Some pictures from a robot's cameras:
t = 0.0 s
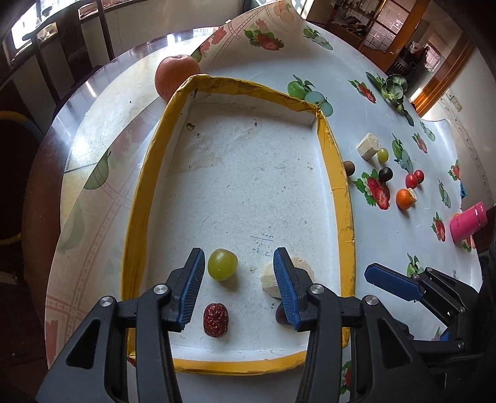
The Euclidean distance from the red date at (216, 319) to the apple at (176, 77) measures 269 mm.
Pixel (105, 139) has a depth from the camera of 232 mm.
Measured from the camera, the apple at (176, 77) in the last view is 197 mm away.
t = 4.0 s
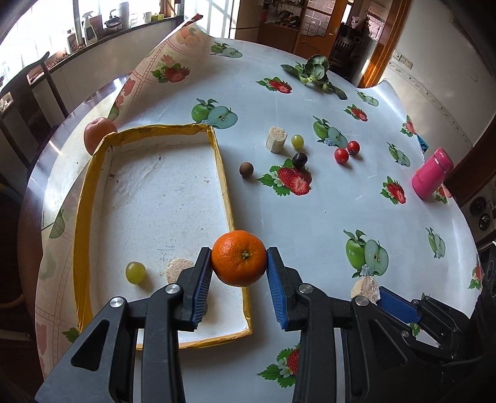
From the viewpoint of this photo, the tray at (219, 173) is 252 mm away.
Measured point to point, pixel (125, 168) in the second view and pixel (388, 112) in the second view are 786 mm apart.
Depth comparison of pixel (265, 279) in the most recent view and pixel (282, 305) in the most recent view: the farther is pixel (265, 279) in the most recent view.
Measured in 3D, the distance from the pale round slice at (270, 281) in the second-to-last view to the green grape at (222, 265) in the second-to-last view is 42 mm.
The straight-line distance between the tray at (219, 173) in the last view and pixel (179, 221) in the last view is 83 mm.
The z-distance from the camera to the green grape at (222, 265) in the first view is 144 mm.
